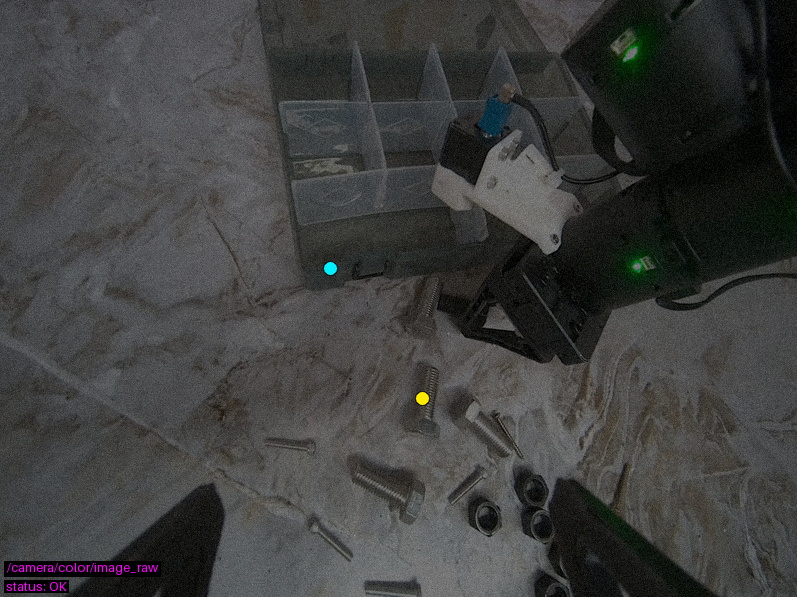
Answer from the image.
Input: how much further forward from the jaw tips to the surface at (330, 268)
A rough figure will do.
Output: I'd say 0.17 m.
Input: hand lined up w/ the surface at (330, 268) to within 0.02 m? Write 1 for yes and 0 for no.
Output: 0
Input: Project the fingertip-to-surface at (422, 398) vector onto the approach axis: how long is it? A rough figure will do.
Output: 0.14 m along the approach axis.
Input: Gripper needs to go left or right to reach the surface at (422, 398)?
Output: Confirmed: right.
